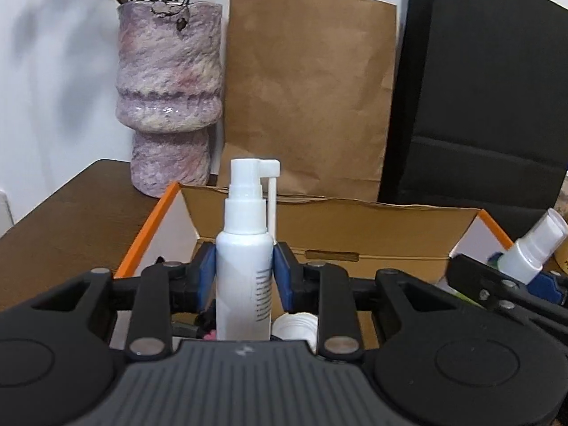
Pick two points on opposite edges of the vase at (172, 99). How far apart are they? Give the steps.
True size ≈ 12.5 cm
Edge pixels: (118, 98), (221, 100)
Apparent size = √((221 − 118)² + (100 − 98)²) = 103 px
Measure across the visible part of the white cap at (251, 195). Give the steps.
True size ≈ 3.4 cm
Edge pixels: (249, 234), (254, 159)
Apparent size = √((254 − 249)² + (234 − 159)²) = 75 px
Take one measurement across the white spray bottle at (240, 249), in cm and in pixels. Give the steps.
True size ≈ 2.4 cm
Edge pixels: (216, 248), (272, 251)
Apparent size = √((272 − 216)² + (251 − 248)²) = 56 px
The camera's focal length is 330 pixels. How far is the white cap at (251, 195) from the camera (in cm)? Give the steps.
Distance = focal length × true size / apparent size = 330 × 3.4 / 75 = 15.0 cm
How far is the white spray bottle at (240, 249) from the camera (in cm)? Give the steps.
Distance = focal length × true size / apparent size = 330 × 2.4 / 56 = 14.1 cm
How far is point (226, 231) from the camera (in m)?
0.144
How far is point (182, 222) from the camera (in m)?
0.309
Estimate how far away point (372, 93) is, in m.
0.364
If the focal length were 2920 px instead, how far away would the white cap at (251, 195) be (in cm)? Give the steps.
Distance = focal length × true size / apparent size = 2920 × 3.4 / 75 = 132.4 cm
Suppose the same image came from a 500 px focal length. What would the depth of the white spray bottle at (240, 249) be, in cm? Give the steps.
Distance = focal length × true size / apparent size = 500 × 2.4 / 56 = 21.4 cm
